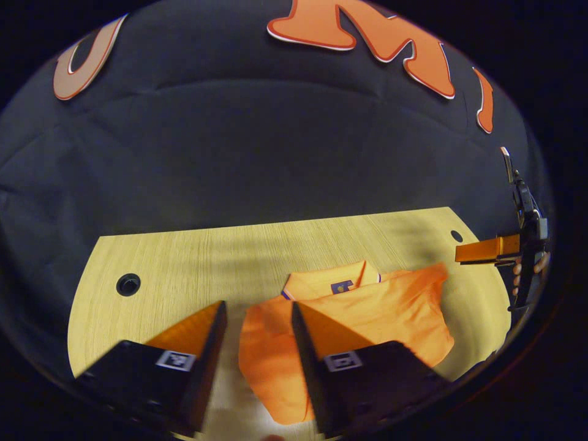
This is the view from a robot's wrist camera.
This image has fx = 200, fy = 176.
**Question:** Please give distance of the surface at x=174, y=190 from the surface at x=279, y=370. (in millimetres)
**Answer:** 384 millimetres.

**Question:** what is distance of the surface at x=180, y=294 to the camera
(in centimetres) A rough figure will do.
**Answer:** 28 centimetres.

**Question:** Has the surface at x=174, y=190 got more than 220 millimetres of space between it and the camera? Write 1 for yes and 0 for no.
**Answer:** 1

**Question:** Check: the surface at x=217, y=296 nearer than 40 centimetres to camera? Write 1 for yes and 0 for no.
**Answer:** 1

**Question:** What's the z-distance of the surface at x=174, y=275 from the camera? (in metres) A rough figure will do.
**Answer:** 0.31 metres.

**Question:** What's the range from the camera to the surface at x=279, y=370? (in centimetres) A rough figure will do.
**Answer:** 19 centimetres.

